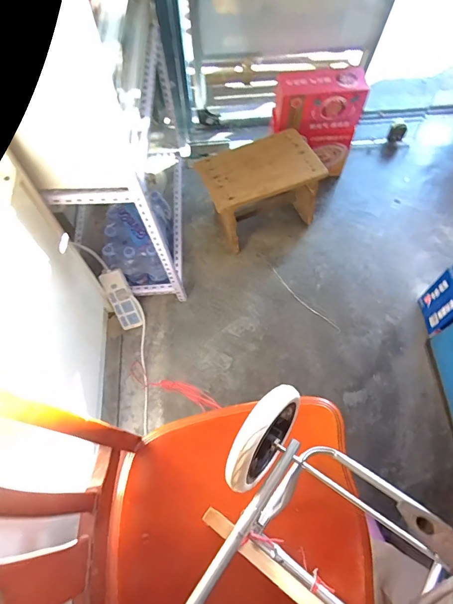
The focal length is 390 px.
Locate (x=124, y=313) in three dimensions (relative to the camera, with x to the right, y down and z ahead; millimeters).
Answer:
(-315, 36, 1204)

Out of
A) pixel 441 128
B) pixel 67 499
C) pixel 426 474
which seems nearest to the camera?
pixel 67 499

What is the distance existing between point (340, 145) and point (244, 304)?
0.653 meters

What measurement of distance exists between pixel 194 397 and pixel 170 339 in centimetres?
22.8

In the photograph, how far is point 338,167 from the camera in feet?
4.669

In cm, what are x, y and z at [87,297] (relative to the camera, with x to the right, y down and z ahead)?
(-37.9, -1.3, 106.5)

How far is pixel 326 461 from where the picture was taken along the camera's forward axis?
651 mm

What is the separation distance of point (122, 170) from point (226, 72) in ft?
4.951

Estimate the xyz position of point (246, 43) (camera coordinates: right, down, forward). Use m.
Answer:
(0.070, -0.923, 1.388)

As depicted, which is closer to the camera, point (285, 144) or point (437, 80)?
point (285, 144)

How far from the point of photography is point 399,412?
1.113 metres

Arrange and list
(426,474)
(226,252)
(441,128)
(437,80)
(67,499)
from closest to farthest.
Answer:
(67,499) < (426,474) < (226,252) < (441,128) < (437,80)

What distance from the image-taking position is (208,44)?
1416 millimetres

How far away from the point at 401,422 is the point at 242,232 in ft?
2.621

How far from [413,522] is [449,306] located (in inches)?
34.49

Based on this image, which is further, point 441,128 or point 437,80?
point 437,80

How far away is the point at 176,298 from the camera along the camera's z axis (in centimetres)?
127.6

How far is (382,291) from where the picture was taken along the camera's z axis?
1.259 m

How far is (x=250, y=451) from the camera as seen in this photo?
0.450 metres

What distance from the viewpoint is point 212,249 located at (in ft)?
4.408

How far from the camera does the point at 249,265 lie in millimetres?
1311

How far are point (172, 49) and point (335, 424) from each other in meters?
1.220

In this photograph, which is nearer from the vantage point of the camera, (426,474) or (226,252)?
(426,474)
